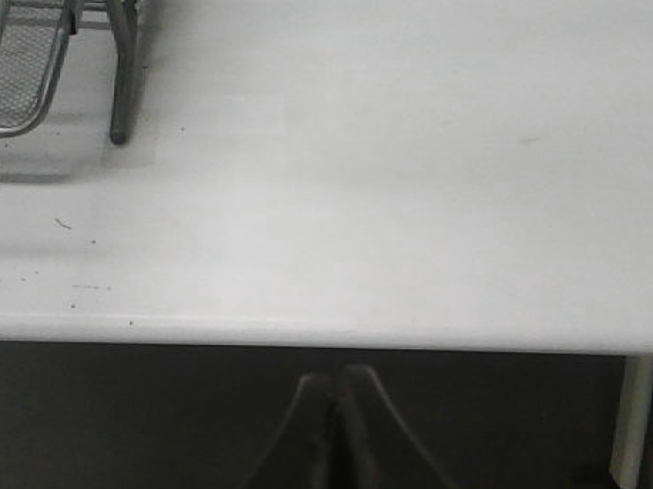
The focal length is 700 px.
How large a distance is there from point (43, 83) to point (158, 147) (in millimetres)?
74

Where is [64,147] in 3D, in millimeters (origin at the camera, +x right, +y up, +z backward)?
(-151, 56, -409)

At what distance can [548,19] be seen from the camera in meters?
0.461

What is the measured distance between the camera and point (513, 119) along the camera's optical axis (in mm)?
425

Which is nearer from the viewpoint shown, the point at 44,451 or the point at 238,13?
the point at 238,13

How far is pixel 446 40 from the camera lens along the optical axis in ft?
1.479

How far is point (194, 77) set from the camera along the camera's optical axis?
43.3 centimetres

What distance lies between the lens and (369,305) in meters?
0.371

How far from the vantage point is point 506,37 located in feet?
1.487

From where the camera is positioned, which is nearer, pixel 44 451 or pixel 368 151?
pixel 368 151

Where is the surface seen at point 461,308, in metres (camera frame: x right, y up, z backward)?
(0.071, -0.034, -0.372)

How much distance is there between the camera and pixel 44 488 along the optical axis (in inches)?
36.27

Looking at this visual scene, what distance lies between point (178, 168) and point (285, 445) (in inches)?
13.13

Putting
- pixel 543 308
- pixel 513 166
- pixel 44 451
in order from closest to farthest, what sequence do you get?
pixel 543 308 < pixel 513 166 < pixel 44 451

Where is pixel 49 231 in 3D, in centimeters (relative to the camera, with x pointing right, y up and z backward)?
(-15.1, 0.7, -38.5)

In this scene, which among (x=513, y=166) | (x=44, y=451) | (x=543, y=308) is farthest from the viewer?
(x=44, y=451)

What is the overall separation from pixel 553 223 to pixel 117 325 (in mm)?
243

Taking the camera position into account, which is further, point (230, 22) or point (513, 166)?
point (230, 22)

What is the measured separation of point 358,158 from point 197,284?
0.389ft

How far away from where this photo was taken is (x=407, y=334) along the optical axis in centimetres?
36.5

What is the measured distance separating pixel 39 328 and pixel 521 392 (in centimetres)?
67.7

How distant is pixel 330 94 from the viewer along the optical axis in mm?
430

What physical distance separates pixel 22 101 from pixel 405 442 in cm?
34.9
